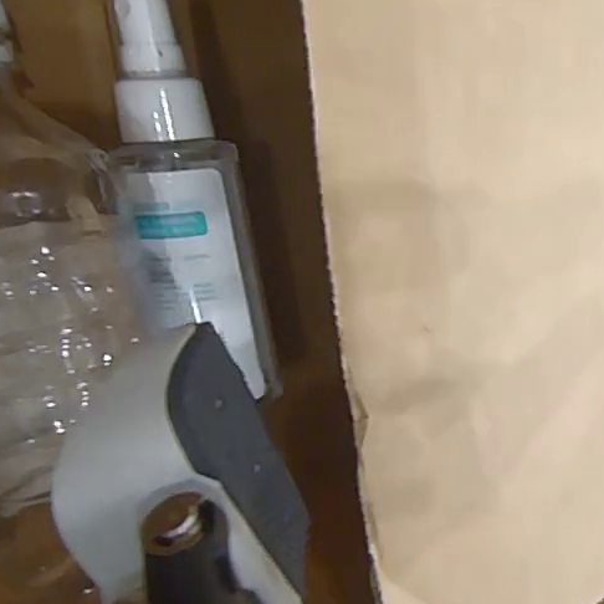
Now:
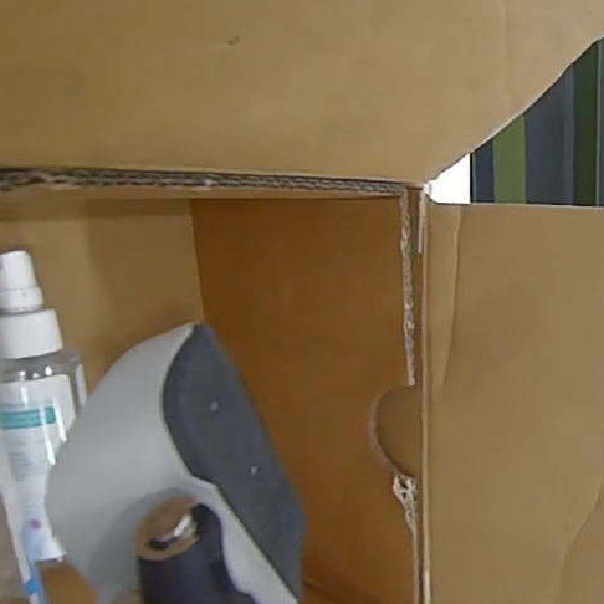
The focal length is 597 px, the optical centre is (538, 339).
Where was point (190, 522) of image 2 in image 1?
on the gripper
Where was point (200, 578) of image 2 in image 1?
on the gripper
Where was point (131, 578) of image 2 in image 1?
on the gripper
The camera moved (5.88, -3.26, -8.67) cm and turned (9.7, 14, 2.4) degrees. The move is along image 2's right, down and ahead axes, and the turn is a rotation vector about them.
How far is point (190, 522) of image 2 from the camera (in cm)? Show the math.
In image 1: it moves with the camera, so can't triangulate
Depth by eye: about 7.6 cm
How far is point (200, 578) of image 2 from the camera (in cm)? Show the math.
In image 1: it moves with the camera, so can't triangulate
Depth by eye: about 7.2 cm
